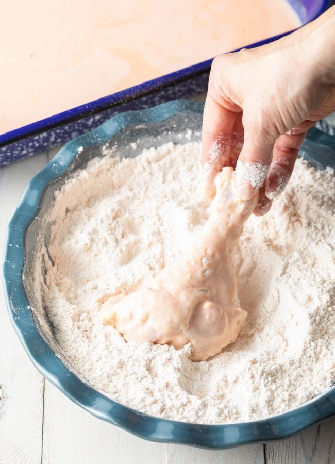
Say the depth of the raw chicken drumstick located at (x=191, y=287). Tell me briefly. Close to 20.7 inches.
Which one's further back, the spot at pixel (x=78, y=17) or the spot at pixel (x=157, y=378)? Tell me briefly. The spot at pixel (x=78, y=17) is the more distant one.
Is the camera more than 40 inches away from the spot at pixel (x=319, y=315)? Write 1 for yes and 0 for no. 0
Based on this photo, what's the distance between the spot at pixel (x=78, y=17) and the spot at pixel (x=157, y=378)? Tell me briefly. Looks like 14.2 inches.
So how far away from us is the spot at pixel (x=71, y=33) in this picture? Tell me briefly. Depth: 28.5 inches.
